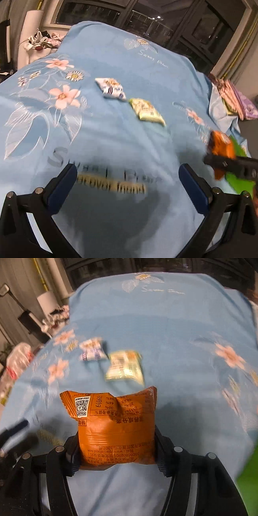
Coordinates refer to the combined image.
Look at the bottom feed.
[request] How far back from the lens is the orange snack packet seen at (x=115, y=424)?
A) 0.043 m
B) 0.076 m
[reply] B) 0.076 m
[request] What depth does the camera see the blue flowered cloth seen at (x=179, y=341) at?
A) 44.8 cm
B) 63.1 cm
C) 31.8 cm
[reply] C) 31.8 cm
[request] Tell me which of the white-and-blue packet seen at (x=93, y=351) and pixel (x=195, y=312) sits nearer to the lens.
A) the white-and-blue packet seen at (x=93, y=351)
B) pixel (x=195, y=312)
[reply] A) the white-and-blue packet seen at (x=93, y=351)
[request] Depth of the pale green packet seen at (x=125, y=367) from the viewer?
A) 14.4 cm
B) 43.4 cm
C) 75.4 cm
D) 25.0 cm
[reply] D) 25.0 cm
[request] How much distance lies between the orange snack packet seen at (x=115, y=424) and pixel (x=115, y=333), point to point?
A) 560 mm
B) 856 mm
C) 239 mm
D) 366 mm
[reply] D) 366 mm
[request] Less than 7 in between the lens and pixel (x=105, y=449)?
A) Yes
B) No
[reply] A) Yes
